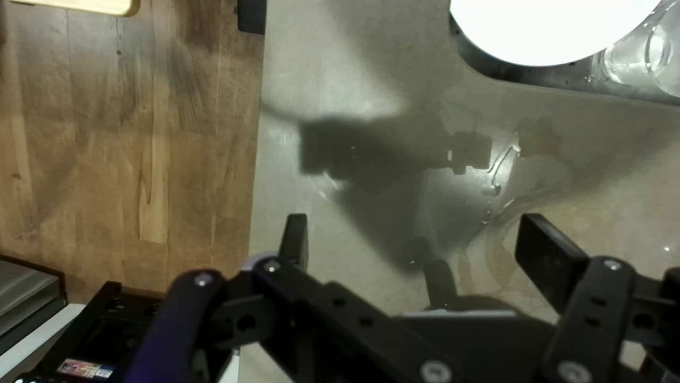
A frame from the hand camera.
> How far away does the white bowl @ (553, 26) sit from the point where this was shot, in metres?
0.305
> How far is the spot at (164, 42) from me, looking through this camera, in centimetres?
108.2
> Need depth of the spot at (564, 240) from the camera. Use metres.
0.133
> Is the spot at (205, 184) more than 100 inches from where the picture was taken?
no
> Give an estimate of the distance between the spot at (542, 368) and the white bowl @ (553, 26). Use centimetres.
31.1
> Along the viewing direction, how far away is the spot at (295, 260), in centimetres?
12.5
